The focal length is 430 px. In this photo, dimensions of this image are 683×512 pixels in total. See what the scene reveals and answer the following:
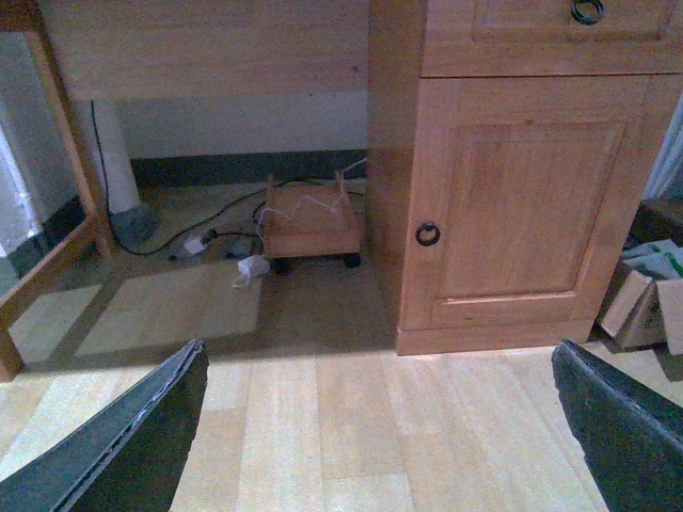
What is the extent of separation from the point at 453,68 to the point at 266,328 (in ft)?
2.10

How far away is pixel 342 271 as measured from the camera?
3.740 feet

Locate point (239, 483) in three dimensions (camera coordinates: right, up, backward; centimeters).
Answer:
(-15.5, -33.7, -63.9)

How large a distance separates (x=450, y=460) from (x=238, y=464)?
33.5 cm

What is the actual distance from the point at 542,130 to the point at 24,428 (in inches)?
39.29

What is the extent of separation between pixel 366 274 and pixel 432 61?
0.62 m

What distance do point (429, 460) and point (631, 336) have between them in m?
0.50

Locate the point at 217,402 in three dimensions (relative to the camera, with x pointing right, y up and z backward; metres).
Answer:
(-0.227, -0.258, -0.772)

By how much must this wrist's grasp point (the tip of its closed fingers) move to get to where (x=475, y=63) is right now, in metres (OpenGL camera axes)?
(0.182, 0.304, -0.501)

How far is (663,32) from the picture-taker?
0.60 m

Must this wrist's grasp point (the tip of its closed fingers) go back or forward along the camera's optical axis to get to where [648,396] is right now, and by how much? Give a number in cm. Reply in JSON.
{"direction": "back", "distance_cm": 2.2}

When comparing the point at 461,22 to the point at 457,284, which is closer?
the point at 461,22

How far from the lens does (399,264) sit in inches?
31.54

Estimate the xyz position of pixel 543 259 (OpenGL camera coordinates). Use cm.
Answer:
(37.4, 0.3, -78.5)

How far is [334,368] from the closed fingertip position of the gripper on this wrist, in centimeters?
76.5

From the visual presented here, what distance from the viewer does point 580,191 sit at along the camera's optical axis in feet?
2.37

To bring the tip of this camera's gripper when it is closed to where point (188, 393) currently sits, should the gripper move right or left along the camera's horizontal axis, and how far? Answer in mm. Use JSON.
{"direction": "left", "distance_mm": 40}

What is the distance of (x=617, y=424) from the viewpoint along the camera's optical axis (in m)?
0.08

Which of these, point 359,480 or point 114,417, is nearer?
point 114,417

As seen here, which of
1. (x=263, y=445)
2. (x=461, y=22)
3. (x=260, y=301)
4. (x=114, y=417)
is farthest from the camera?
(x=260, y=301)

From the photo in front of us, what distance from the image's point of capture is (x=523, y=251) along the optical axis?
0.77 metres

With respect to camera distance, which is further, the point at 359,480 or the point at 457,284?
the point at 457,284

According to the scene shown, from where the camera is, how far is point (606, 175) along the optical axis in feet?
2.33

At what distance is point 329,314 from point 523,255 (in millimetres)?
441

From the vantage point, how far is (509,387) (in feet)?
2.59

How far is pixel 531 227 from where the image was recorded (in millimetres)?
749

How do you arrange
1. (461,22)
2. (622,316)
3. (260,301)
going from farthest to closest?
1. (260,301)
2. (622,316)
3. (461,22)
